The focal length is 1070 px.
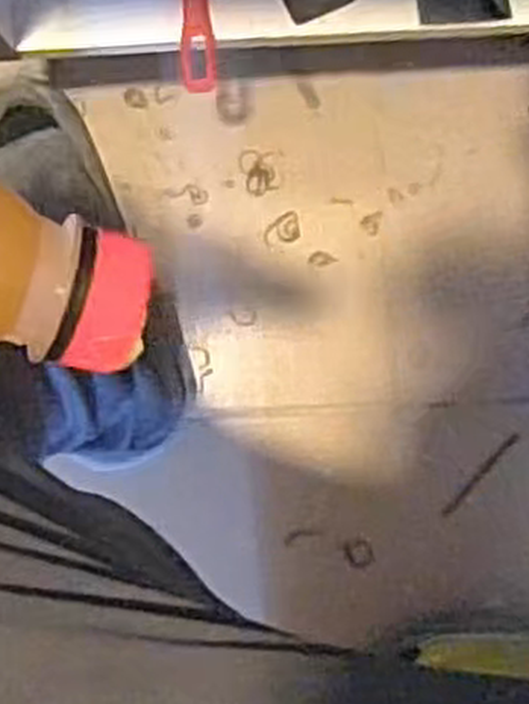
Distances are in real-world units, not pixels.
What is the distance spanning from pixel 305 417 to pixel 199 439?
79mm

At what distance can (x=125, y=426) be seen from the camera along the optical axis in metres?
0.65

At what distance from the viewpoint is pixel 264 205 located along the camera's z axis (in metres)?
0.78

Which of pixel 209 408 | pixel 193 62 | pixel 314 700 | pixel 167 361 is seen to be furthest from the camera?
pixel 209 408

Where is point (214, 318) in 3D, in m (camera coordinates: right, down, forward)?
(-0.037, -0.025, 0.780)

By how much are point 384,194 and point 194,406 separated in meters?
0.21

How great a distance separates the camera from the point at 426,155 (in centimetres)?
78.6

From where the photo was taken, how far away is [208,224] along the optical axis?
780 millimetres

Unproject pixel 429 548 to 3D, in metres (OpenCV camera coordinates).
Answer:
(0.116, 0.137, 0.783)

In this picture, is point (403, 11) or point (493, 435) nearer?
point (403, 11)

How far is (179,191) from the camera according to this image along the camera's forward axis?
77.9cm

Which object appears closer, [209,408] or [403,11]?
[403,11]

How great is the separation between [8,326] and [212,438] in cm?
56.3

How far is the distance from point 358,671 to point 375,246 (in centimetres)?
50.5

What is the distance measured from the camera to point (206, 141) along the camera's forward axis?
780mm

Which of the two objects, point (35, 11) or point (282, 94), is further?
point (282, 94)

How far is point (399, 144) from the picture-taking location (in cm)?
78.4

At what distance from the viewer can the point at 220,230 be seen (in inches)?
30.72

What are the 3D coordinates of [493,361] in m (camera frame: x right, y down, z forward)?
(0.165, 0.005, 0.788)

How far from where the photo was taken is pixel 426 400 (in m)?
0.79

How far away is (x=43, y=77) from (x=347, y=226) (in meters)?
0.25

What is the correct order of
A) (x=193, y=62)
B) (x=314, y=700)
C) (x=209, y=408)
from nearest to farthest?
1. (x=314, y=700)
2. (x=193, y=62)
3. (x=209, y=408)

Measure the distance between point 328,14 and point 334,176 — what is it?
183 mm
